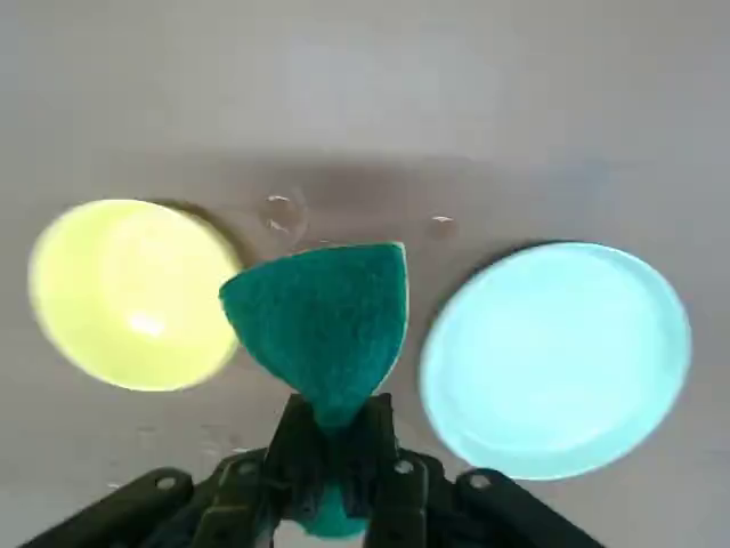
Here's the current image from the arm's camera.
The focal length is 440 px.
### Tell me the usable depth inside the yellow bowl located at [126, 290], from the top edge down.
roughly 39 millimeters

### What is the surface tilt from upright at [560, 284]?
roughly 87°

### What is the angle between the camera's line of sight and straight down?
roughly 17°

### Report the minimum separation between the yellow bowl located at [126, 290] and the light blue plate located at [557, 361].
roughly 122 millimeters

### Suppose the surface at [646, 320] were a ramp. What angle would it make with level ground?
roughly 26°

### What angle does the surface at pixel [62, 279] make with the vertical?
roughly 25°

